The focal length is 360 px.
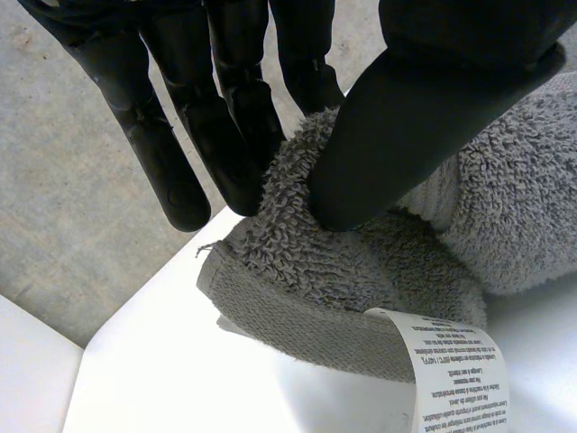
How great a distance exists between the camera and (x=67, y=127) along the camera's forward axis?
58.0cm

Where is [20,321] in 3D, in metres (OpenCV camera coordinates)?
(-0.429, 0.163, 0.559)

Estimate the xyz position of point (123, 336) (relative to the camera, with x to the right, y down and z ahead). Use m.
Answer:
(-0.262, 0.185, 0.555)

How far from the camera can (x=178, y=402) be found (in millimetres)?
352

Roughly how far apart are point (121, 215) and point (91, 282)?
13.4 cm

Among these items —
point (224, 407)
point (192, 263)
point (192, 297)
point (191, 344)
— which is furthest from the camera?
point (192, 263)

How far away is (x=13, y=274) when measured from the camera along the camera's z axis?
587 mm

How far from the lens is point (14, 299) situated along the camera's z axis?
23.38 inches

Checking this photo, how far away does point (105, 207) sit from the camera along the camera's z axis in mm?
624

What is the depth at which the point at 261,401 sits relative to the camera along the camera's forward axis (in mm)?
289

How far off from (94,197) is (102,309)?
0.210 m

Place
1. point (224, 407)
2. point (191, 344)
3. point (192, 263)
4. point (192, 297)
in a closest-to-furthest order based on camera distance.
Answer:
point (224, 407) → point (191, 344) → point (192, 297) → point (192, 263)

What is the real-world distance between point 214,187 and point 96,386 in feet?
1.239

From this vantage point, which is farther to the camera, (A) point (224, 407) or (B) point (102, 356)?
(B) point (102, 356)

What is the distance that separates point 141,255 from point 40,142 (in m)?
0.249

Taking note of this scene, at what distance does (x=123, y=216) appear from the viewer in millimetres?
637

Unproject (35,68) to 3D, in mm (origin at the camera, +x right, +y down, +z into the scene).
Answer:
(-398, -238, 551)

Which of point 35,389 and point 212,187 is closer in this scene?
point 35,389

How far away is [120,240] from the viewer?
643 millimetres

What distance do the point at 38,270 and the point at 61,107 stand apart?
0.908 feet

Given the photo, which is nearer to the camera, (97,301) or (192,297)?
(192,297)

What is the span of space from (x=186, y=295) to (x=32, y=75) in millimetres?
422

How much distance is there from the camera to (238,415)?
29.4 cm
